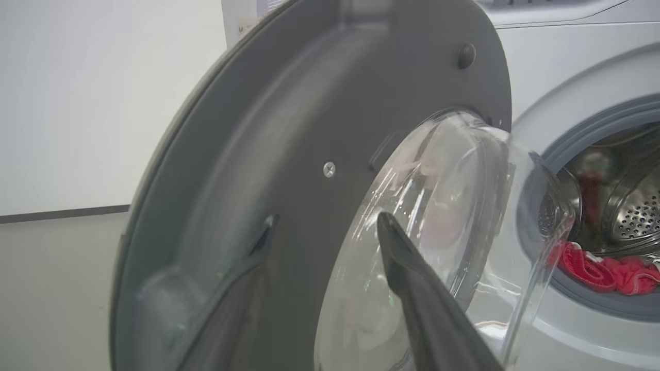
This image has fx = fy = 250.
Camera-to-surface at <583, 258> range?
0.435 metres
Depth of the surface at <609, 339> from the viewer?
0.400 metres
I'd like to know the distance between the surface at <583, 258> and the surface at <545, 66>.
0.350 metres
